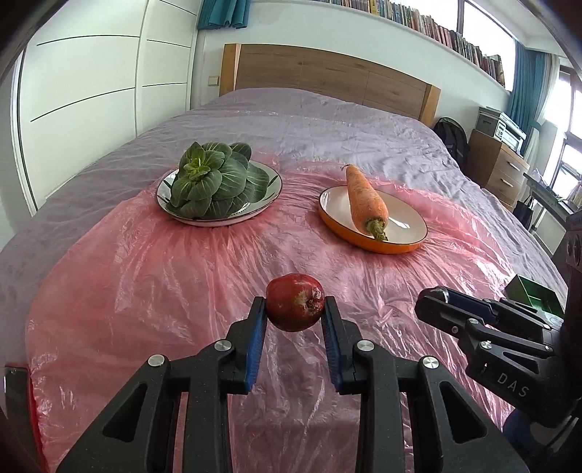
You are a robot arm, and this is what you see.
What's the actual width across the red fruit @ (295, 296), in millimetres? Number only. 29
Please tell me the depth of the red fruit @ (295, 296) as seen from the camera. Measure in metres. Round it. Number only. 0.10
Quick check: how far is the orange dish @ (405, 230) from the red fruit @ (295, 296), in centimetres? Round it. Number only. 26
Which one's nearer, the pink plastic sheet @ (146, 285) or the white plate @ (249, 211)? pink plastic sheet
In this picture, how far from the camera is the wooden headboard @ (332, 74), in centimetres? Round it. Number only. 114
